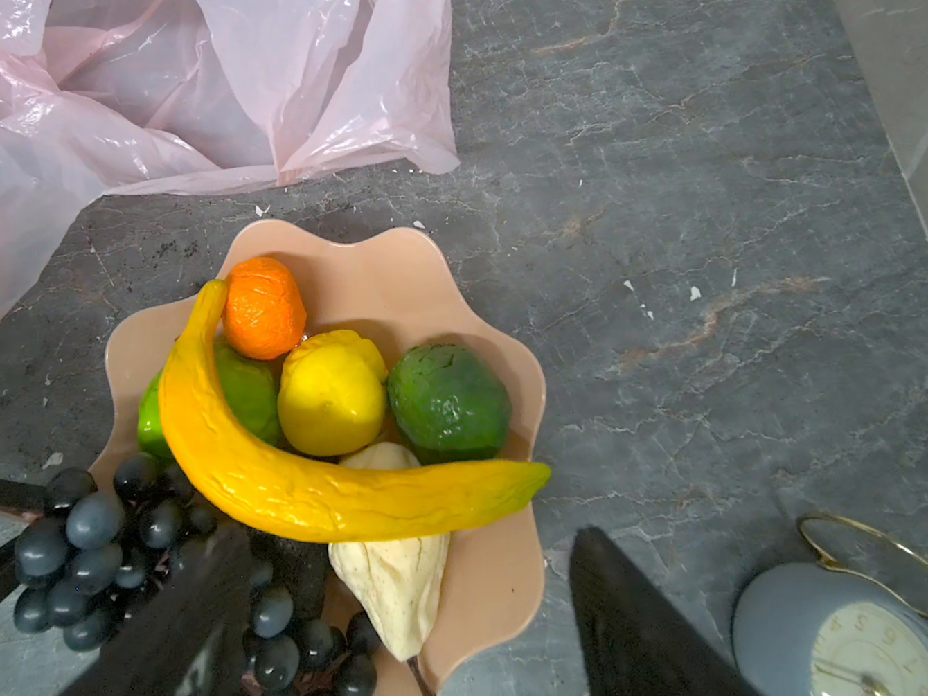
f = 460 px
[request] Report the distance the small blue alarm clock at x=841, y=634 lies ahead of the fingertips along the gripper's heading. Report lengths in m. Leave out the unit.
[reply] 0.063
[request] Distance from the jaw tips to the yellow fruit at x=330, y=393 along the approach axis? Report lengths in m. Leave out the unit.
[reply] 0.134
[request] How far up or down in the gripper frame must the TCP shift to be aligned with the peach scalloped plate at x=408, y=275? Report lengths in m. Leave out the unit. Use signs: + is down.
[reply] 0.042
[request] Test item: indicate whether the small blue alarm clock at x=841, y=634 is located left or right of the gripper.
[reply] right
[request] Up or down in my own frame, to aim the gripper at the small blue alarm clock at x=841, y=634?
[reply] down
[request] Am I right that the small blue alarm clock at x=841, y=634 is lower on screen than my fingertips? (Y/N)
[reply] Y
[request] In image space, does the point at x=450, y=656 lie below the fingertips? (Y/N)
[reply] Y
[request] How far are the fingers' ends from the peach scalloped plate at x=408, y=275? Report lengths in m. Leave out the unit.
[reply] 0.207
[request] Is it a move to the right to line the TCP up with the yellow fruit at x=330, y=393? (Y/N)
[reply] N
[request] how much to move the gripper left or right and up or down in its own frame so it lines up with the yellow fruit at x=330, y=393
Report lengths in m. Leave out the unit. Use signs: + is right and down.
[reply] [-0.041, 0.073]
